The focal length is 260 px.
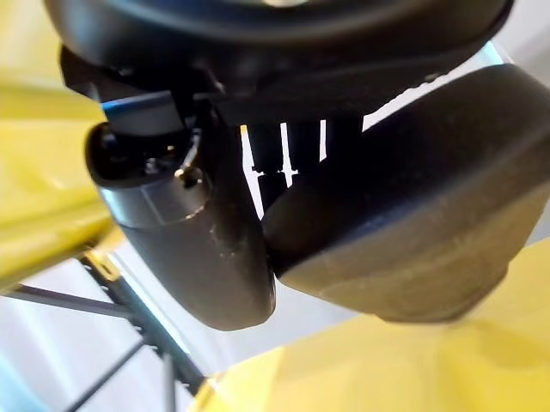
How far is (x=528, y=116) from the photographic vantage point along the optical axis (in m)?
0.069

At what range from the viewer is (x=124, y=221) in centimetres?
6.2

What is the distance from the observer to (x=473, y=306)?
0.450ft

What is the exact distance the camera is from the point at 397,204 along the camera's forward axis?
80mm

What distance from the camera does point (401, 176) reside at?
80 millimetres

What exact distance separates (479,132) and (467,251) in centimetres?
4.7

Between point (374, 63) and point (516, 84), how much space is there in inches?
2.16

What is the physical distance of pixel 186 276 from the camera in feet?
0.243

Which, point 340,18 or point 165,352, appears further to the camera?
point 165,352

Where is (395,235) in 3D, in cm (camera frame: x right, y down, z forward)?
(3.9, 0.7, 8.4)

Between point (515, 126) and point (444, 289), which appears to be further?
point (444, 289)

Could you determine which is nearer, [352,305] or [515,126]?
[515,126]

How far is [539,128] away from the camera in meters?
0.067

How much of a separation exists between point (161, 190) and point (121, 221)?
0.015 m

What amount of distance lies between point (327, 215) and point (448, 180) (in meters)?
0.036

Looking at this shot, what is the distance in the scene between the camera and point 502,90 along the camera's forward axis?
0.075 metres

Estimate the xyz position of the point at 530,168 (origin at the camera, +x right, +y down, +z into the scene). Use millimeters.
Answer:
(70, -12, 71)

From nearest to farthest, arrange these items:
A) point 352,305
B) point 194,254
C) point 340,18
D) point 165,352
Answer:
1. point 340,18
2. point 194,254
3. point 352,305
4. point 165,352

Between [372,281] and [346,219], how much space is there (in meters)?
0.033

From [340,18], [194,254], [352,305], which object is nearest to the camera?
[340,18]

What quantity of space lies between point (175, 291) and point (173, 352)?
62.4cm

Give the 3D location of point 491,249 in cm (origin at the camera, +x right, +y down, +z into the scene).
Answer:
(8.2, 1.4, 9.8)

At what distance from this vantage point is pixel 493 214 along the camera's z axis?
81 millimetres
